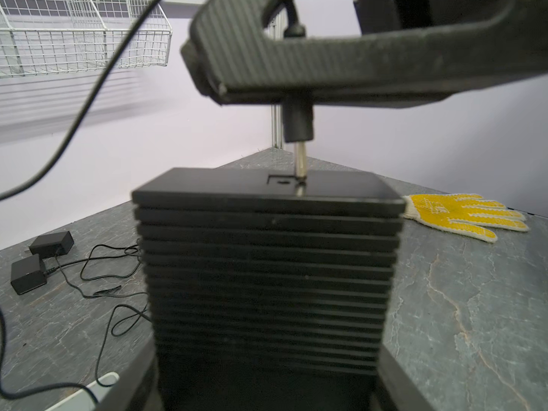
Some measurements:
How far is point (538, 133) from me, looking through this camera?
approximately 0.525 meters
For my depth test, please say which of the switch at (266, 276) and the yellow-dotted knit glove at (458, 213) is the farther object.
the yellow-dotted knit glove
Does point (289, 125) sit beyond the 0.1 meters mark from the camera? (Y/N)
N
Checking: how far is the small rectangular port at (281, 180) from my camera right now?
approximately 0.067 meters
Camera-wise, point (446, 134) or point (243, 290), which is closer?
point (243, 290)
For this image, determine the depth of point (280, 279).
approximately 0.061 meters
What's the distance from my viewpoint to point (524, 261)?
approximately 0.396 meters
